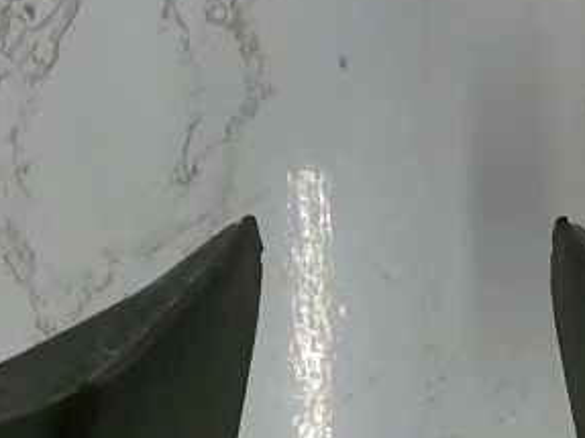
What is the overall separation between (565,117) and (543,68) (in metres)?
0.02

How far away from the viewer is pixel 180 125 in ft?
0.91

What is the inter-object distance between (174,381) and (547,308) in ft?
0.56

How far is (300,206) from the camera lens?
268 mm

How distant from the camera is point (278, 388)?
0.27 metres

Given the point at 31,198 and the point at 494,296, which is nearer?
the point at 494,296

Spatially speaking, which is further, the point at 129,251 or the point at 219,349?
the point at 129,251

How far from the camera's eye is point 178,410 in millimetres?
104

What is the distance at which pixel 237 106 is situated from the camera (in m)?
0.27

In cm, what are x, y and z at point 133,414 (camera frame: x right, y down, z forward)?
(-1.6, 2.0, 8.9)

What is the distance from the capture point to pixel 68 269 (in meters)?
0.29

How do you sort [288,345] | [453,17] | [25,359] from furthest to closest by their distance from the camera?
[288,345], [453,17], [25,359]

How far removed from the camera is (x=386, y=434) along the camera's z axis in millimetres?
264

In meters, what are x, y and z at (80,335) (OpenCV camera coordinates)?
(-0.025, 0.013, 0.101)

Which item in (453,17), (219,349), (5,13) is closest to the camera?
(219,349)

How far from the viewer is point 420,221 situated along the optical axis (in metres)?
0.26

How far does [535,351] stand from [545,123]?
7.2 centimetres

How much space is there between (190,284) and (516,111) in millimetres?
159

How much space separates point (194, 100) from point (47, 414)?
0.693 ft

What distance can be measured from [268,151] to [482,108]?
73mm

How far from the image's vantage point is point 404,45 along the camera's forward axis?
0.25 metres

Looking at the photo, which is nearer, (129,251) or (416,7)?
(416,7)

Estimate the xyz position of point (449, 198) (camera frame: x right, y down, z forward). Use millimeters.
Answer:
(51, -7, 253)
